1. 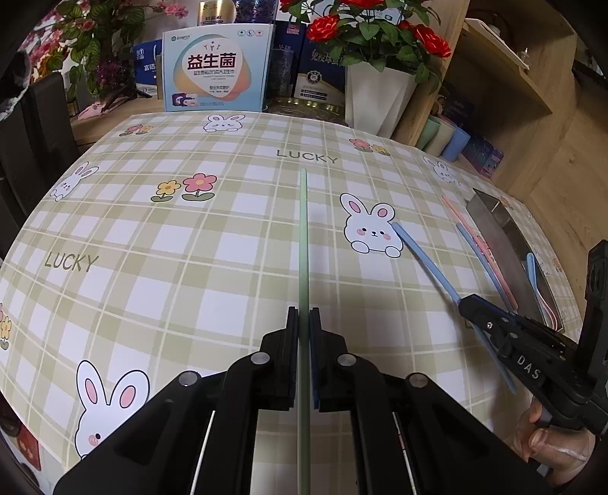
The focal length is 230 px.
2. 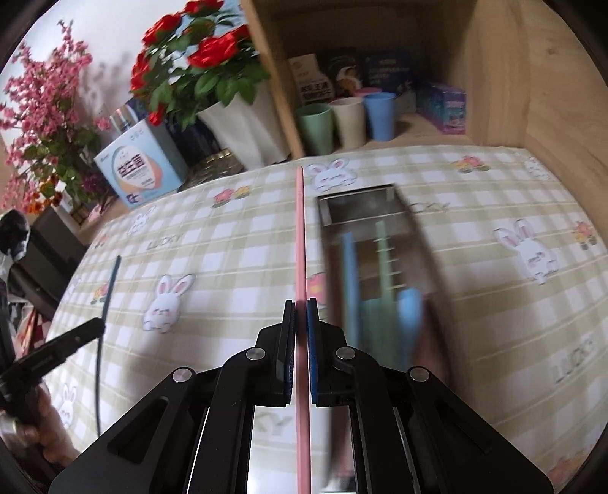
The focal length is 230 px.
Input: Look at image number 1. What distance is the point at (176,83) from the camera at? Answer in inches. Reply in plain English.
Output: The depth of the point at (176,83) is 15.9 inches.
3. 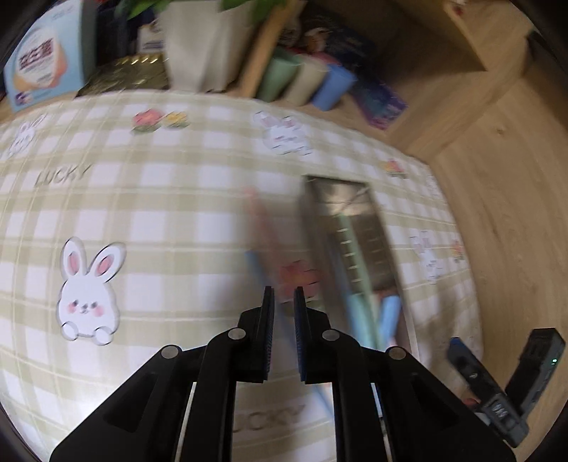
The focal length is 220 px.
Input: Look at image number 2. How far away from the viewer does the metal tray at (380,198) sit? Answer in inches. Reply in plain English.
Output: Relative to the camera, the metal tray at (380,198) sits at a depth of 10.2 inches.
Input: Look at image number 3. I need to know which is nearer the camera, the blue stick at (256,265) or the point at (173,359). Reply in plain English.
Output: Measured from the camera, the closer of the blue stick at (256,265) and the point at (173,359) is the point at (173,359).
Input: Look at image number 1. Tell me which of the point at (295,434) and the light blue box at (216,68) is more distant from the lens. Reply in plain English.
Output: Between the light blue box at (216,68) and the point at (295,434), the one that lies farther from the camera is the light blue box at (216,68).
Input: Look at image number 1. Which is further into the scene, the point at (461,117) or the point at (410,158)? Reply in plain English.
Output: Seen from the camera, of the point at (461,117) and the point at (410,158) the further one is the point at (461,117).
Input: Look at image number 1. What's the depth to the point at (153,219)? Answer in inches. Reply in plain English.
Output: Seen from the camera, the point at (153,219) lies at a depth of 8.1 inches.
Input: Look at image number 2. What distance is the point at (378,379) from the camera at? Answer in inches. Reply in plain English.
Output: The z-distance from the camera to the point at (378,379) is 2.5 inches.
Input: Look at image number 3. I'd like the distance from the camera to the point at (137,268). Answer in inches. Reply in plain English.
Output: The distance from the camera to the point at (137,268) is 6.2 inches.
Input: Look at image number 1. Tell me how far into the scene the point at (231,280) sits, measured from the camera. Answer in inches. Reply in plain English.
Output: From the lens, the point at (231,280) is about 7.2 inches away.
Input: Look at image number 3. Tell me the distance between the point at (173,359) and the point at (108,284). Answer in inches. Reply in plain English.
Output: The distance from the point at (173,359) to the point at (108,284) is 5.3 inches.
